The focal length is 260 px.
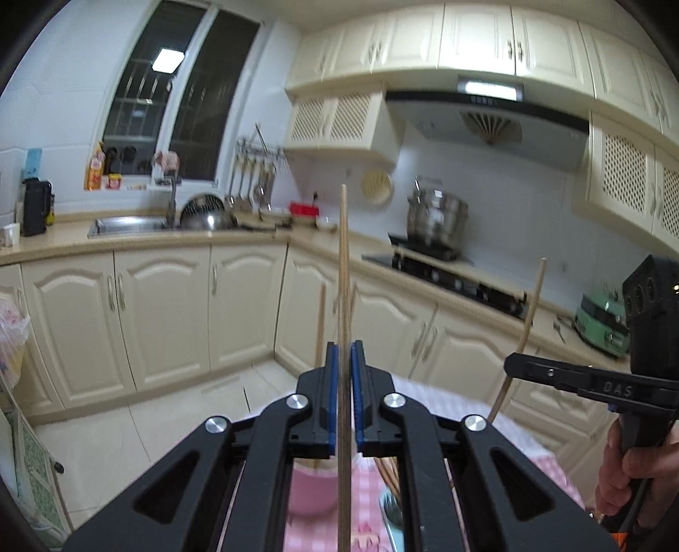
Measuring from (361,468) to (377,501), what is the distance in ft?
0.181

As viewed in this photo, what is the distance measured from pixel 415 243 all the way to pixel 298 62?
1550 mm

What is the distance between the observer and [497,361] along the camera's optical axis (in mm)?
755

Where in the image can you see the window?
(178, 98)

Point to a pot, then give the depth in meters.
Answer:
(437, 217), 1.045 meters

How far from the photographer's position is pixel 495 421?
0.389 m

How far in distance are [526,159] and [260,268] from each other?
59.99 inches

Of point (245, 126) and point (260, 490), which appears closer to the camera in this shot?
point (260, 490)

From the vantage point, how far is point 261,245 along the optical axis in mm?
1201

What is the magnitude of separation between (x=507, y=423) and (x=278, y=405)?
515mm

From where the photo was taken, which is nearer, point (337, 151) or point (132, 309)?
point (132, 309)

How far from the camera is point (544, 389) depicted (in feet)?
2.114

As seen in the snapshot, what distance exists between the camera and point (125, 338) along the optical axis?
77.3 cm

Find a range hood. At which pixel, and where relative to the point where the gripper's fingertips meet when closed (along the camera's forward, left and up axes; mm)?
(488,123), offset (743, -656, 753)

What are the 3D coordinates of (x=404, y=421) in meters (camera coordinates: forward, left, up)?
(0.069, -0.019, -0.041)

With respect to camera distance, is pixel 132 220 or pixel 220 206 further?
pixel 220 206

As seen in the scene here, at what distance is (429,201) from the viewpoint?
1049 mm

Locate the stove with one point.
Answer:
[450,276]

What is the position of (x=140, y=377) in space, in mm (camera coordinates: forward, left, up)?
(865, 913, -422)

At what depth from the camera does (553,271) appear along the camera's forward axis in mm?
1024

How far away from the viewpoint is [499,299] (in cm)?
95.1

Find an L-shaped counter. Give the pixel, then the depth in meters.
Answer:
(140, 238), 0.731 meters
